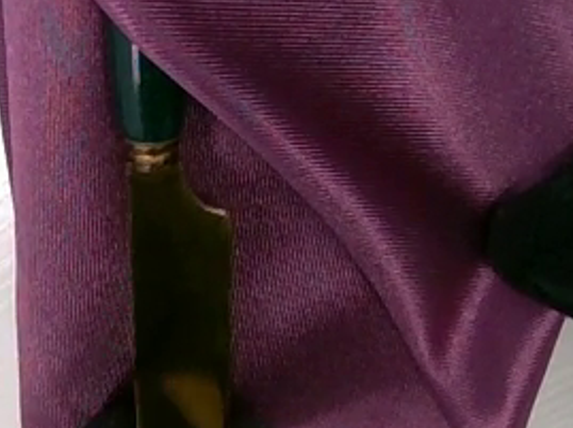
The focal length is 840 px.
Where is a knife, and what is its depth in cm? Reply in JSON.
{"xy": [179, 348], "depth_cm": 14.2}
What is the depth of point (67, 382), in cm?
14.2
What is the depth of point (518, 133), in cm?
11.9
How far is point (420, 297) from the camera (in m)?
0.131
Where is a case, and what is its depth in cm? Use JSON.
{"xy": [373, 47], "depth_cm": 11.2}
